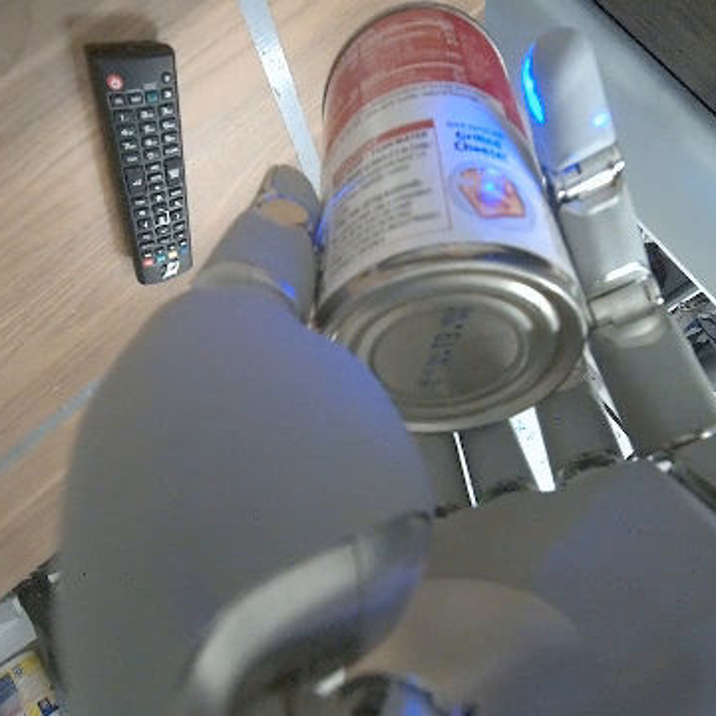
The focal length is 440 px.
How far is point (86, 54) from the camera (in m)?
0.242
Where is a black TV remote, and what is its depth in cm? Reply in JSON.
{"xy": [132, 66], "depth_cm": 24.8}
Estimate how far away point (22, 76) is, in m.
0.232
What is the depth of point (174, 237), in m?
0.353
